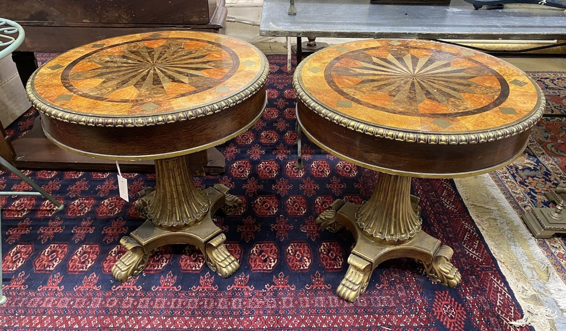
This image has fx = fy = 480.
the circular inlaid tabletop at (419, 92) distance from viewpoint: 5 feet
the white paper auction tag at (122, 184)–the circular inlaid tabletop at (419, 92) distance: 3 feet
